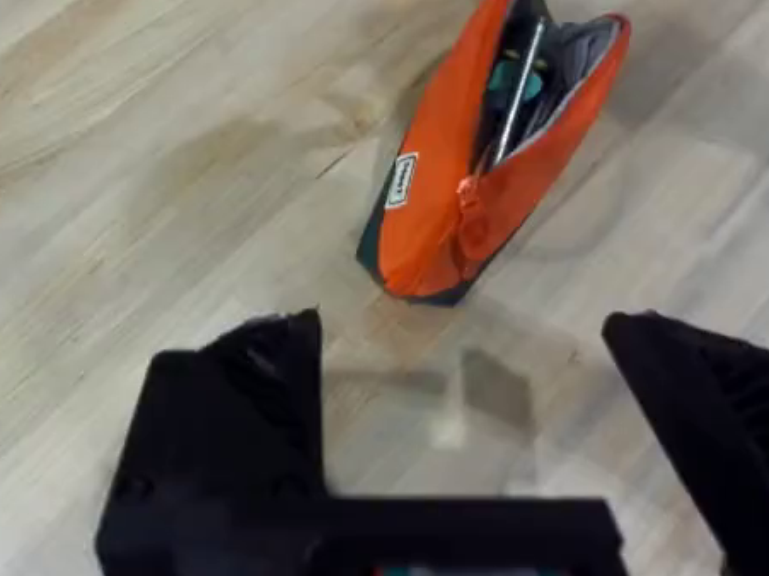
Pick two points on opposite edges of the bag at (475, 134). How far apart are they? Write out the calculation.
Real size ≈ 9.9 cm
Edges: (422, 100), (551, 183)
Size in pixels = √((551 − 422)² + (183 − 100)²) = 153 px
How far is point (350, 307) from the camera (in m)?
0.42
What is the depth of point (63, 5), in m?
0.47
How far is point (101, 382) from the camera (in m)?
0.40
